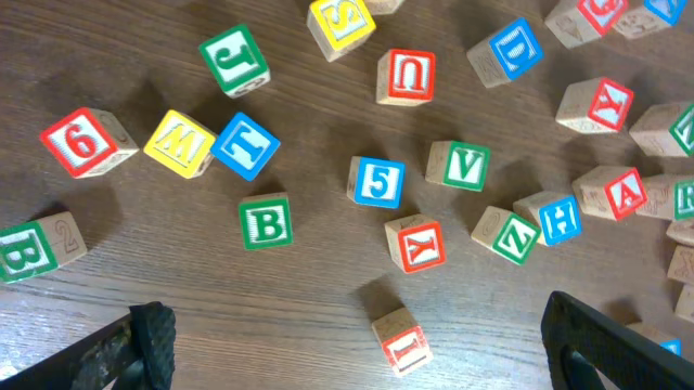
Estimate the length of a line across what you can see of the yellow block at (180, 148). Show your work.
Physical size ≈ 3.1 cm
Edges: (169, 167), (197, 122)
Size in pixels = √((197 − 169)² + (167 − 122)²) = 53 px
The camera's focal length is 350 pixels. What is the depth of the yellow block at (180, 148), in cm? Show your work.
Distance = focal length × physical size / size in pixels = 350 × 3.1 / 53 = 20.5 cm
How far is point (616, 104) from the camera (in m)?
0.249
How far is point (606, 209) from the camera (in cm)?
26.4
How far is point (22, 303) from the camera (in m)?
0.230
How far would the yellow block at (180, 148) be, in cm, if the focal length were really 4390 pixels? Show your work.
Distance = focal length × physical size / size in pixels = 4390 × 3.1 / 53 = 256.8 cm
